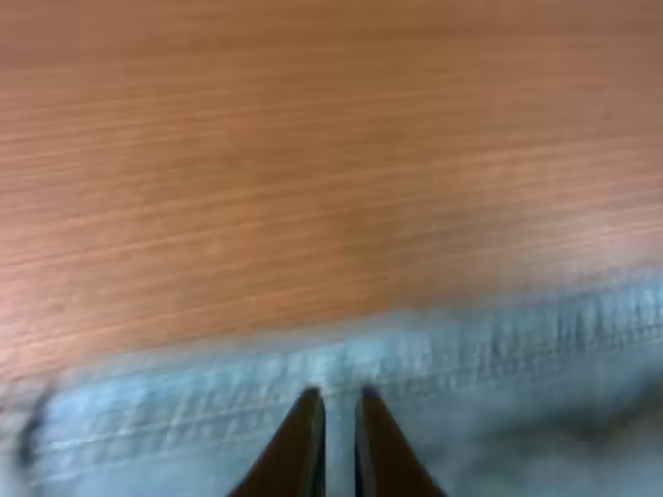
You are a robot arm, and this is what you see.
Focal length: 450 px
Input: From the camera, how far is the point at x=229, y=191, in cm? Round it. Digits only.
Output: 13
Input: Between the point at x=239, y=29 and the point at x=8, y=291, what's the distance, in cm? Round it. Digits only.
Output: 10
Input: Determine whether the point at x=101, y=213 is located at a distance greater than 20 centimeters from the camera. Write 1 for yes and 0 for no.
Output: 0
Input: What's the distance between the point at x=438, y=334 and the point at x=101, y=213, in cm? Round it. Digits only.
Output: 10
Input: If I drew a straight line from the point at x=567, y=423 to the point at x=229, y=191, how long would it be, in cm? Round it. Digits only.
Output: 12
Input: Please report the distance between the lens and the point at x=567, y=423. Report lengths in cm. Round it. Digits only.
Output: 13
